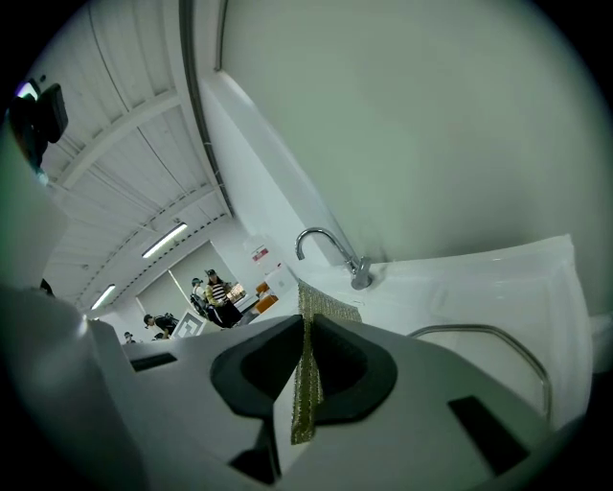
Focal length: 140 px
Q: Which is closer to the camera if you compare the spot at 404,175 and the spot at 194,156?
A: spot at 404,175
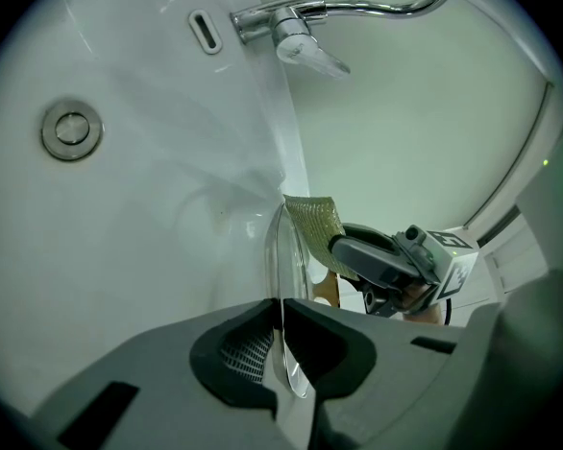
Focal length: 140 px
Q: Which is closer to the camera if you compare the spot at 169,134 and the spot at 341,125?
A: spot at 169,134
